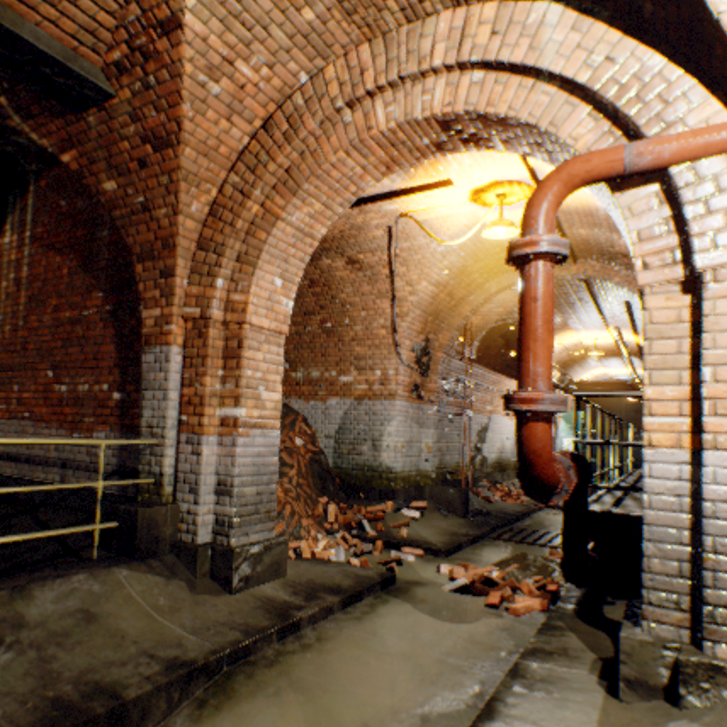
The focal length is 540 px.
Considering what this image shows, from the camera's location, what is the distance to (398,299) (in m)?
9.56

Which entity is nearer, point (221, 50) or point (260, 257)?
point (221, 50)

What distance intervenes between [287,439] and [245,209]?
566cm

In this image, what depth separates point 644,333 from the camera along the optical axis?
3622mm

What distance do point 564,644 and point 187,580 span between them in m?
3.12

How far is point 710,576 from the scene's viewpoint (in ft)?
10.4

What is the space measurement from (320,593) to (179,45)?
4.84 metres

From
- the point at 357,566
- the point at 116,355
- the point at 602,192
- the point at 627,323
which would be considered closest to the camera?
the point at 602,192

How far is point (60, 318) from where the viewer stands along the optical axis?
6408 mm

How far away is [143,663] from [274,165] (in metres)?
4.13

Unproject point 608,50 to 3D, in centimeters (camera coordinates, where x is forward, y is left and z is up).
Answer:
(377, -151, 196)

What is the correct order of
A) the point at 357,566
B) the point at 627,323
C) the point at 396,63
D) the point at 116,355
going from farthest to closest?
the point at 627,323, the point at 357,566, the point at 116,355, the point at 396,63

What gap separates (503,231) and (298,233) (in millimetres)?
3132

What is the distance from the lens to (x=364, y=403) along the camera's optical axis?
10116 mm

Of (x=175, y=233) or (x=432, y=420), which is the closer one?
(x=175, y=233)

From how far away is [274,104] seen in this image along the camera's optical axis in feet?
16.5

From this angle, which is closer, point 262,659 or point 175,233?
point 262,659

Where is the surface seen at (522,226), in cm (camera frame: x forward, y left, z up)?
(382, -102, 89)

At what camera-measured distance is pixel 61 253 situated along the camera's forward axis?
6.55m

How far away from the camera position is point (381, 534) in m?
8.37

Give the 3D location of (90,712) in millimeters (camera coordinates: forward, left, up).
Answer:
(2660, 1468, -1879)

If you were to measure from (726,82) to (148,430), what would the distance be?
5.05m

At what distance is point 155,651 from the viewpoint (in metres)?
3.44
